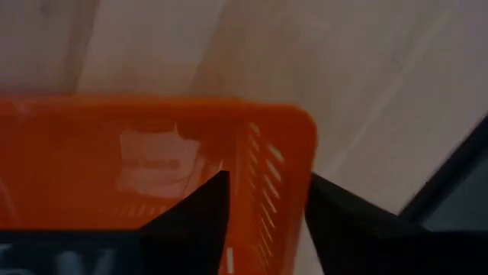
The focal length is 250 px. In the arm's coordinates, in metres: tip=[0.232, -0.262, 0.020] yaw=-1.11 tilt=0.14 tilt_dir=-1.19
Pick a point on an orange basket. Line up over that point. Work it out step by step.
Orange basket: at (109, 156)
Spot straight below the gripper: (268, 182)
Gap right in the picture ≈ -0.076 m
Gap up in the picture ≈ 0.005 m
Picture right, in the arm's axes = (cos(yaw), sin(yaw)) = (cos(-1.11), sin(-1.11)) = (0.445, -0.896)
Picture up, in the arm's axes = (-sin(yaw), cos(yaw)) = (0.896, 0.445)
Move = gap right · picture right + gap up · picture up = -0.076 · (0.445, -0.896) + 0.005 · (0.896, 0.445) = (-0.029, 0.070) m
Target = tip + move = (0.232, -0.262) + (-0.029, 0.070) = (0.203, -0.192) m
Distance to move = √((-0.029)² + 0.070²) = 0.076 m
Lined up before the move (within 0.02 m)? 0.076 ≥ 0.02, so no
